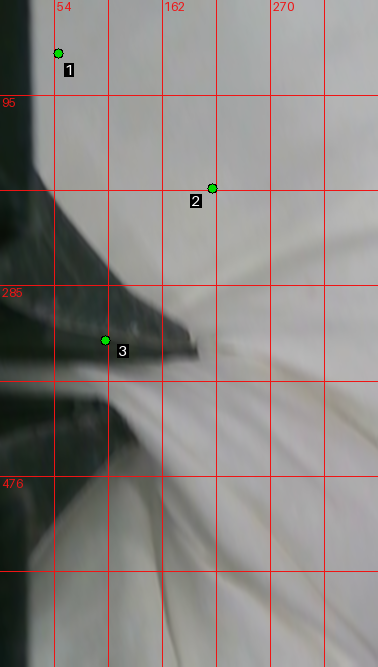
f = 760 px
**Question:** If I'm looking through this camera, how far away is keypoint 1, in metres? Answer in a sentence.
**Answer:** The range from the camera to keypoint 1 is 0.19 meters.

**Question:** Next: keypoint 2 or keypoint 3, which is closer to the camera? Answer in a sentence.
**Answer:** Of keypoint 2 and keypoint 3, the lower depth value goes to keypoint 3.

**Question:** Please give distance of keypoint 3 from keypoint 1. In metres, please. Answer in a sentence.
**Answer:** The actual distance between keypoint 3 and keypoint 1 is close to 0.11 meters.

